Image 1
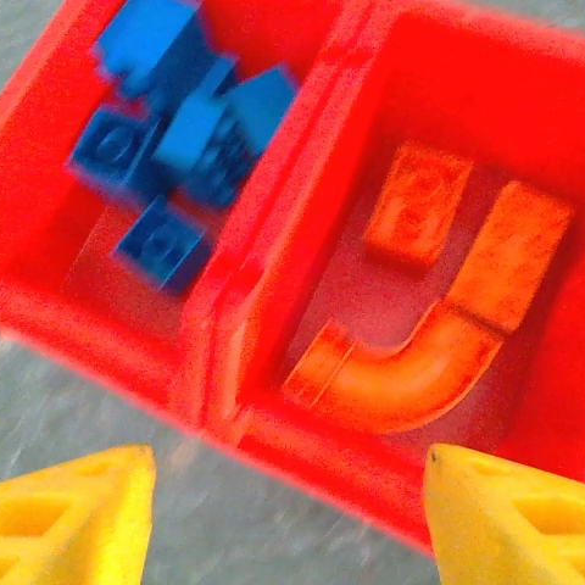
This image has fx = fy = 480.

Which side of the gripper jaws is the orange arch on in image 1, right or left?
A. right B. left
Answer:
A
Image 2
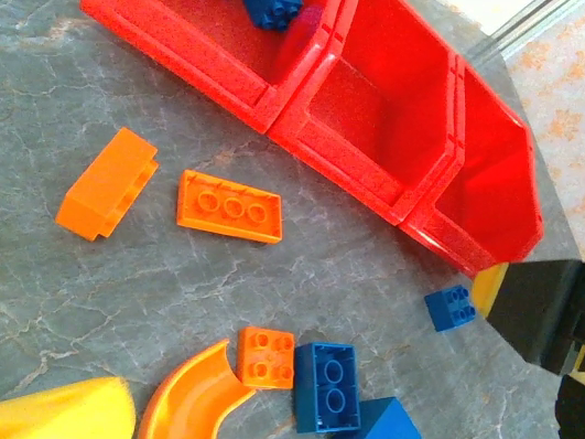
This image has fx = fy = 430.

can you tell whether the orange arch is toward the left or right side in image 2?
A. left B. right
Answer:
A
